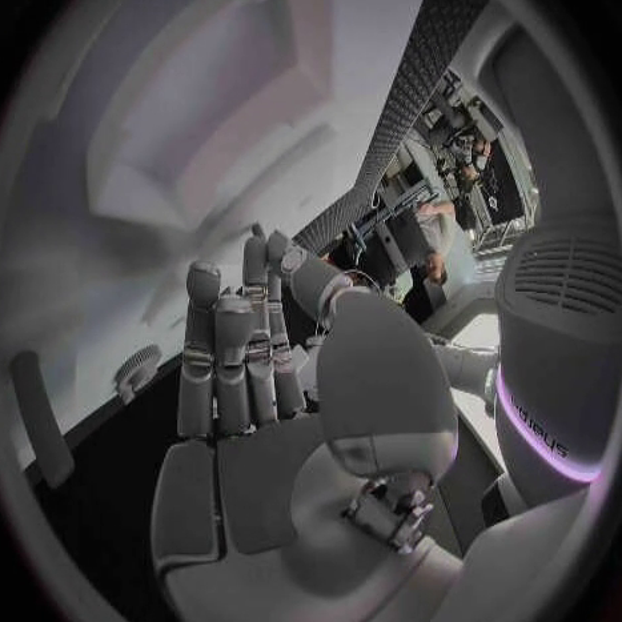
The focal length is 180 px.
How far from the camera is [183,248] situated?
86 mm

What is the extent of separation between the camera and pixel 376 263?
1246 mm

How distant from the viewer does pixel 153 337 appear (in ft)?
0.461

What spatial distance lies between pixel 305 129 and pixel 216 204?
5.7cm

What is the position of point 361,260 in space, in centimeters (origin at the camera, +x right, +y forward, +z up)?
(37.8, 128.4, 30.2)

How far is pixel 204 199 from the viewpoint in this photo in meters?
0.071

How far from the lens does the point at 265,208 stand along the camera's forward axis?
0.393 feet

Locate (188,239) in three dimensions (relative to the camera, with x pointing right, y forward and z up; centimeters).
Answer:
(-6.9, 8.4, 3.3)

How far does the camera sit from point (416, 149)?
215.6cm

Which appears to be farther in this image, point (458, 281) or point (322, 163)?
point (458, 281)

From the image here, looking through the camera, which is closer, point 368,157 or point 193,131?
point 193,131

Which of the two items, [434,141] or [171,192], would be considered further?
[434,141]

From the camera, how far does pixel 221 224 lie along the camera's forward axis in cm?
9.9

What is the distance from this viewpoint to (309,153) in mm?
97

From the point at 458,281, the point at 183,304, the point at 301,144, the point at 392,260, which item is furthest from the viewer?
the point at 458,281

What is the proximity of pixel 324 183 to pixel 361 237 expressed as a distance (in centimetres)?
109.5

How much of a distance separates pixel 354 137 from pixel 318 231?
237mm

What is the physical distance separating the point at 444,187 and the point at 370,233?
2.286 meters

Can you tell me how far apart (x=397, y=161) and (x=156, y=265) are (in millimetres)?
1537

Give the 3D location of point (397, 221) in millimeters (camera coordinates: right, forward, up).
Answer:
(639, 1172, 526)

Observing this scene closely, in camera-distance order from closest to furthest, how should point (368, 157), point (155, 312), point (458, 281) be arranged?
1. point (155, 312)
2. point (368, 157)
3. point (458, 281)

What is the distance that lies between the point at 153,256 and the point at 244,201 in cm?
5.8

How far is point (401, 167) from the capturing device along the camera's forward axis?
3.607 ft
